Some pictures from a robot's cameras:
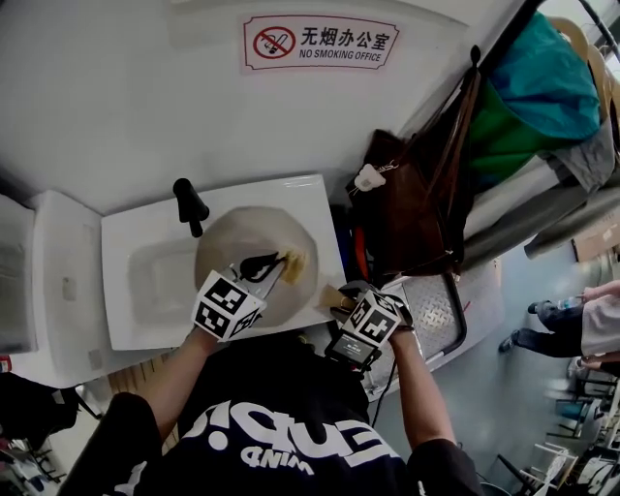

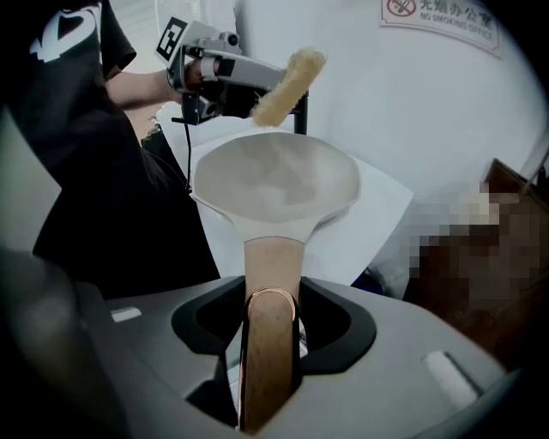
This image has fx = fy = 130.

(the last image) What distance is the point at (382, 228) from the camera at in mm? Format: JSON {"answer_mm": 206}
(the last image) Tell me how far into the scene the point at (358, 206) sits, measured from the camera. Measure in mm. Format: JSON {"answer_mm": 242}
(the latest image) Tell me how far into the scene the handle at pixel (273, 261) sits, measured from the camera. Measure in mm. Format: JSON {"answer_mm": 88}
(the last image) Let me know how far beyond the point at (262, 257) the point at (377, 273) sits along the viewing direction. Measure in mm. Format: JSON {"answer_mm": 347}
